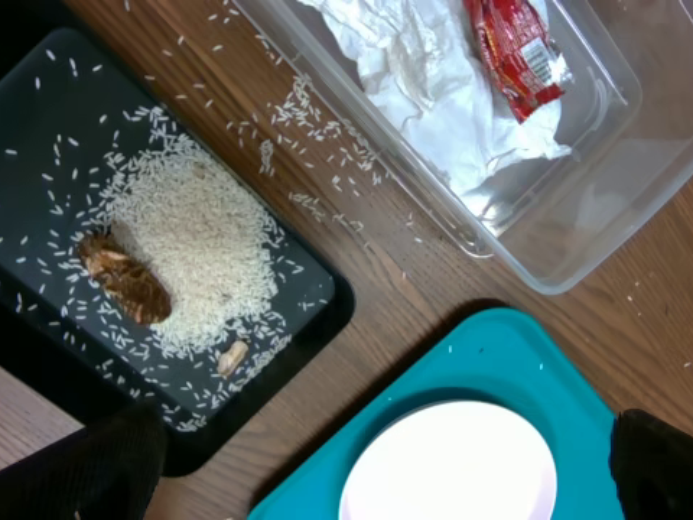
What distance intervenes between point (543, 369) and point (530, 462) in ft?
0.27

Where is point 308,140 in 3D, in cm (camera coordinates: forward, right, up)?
(33.0, -2.6, 8.3)

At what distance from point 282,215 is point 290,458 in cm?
19.2

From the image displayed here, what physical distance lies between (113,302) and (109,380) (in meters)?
0.06

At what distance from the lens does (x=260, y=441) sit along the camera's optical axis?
0.37 metres

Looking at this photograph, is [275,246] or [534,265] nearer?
[534,265]

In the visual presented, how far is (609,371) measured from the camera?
393 millimetres

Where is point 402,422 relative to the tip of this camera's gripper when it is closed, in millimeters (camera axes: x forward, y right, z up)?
(267, 35, -92)

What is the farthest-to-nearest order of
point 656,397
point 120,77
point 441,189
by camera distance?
1. point 656,397
2. point 120,77
3. point 441,189

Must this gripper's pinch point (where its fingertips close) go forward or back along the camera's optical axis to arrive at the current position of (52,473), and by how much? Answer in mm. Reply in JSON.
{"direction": "back", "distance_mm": 26}

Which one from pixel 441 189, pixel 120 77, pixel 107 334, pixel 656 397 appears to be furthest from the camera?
pixel 656 397

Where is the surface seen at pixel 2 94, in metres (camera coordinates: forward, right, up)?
(0.302, -0.206, 0.100)

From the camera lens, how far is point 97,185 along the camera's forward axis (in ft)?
1.04

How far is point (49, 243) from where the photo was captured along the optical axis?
321 mm

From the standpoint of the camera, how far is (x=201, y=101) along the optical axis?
12.52 inches

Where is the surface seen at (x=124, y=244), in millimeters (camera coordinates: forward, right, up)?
(325, -145, 10)

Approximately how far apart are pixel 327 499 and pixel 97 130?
318mm

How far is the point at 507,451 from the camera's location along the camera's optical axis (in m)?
0.39

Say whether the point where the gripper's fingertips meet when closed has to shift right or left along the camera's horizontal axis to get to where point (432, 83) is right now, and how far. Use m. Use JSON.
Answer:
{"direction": "right", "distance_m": 0.048}

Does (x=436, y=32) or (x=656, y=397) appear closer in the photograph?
(x=436, y=32)

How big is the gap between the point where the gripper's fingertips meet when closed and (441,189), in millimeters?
212

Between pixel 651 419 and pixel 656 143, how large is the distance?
28.1 cm

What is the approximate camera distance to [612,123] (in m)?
0.34

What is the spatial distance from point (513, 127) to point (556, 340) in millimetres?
182

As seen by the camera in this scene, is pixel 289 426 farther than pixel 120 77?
Yes

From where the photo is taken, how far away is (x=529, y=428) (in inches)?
14.76

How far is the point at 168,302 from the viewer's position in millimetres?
331
